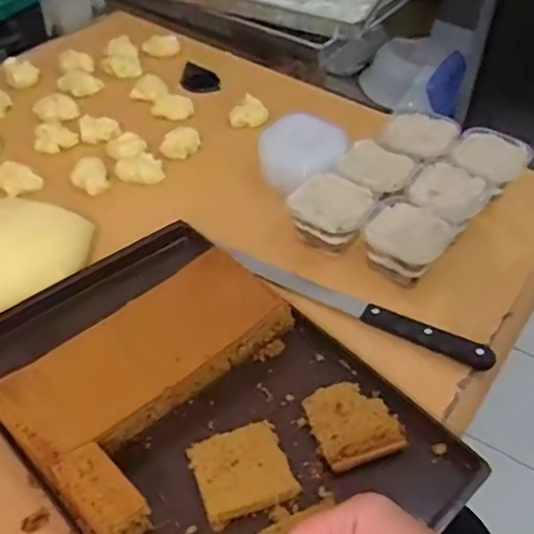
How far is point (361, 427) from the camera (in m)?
0.442
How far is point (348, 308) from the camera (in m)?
0.518
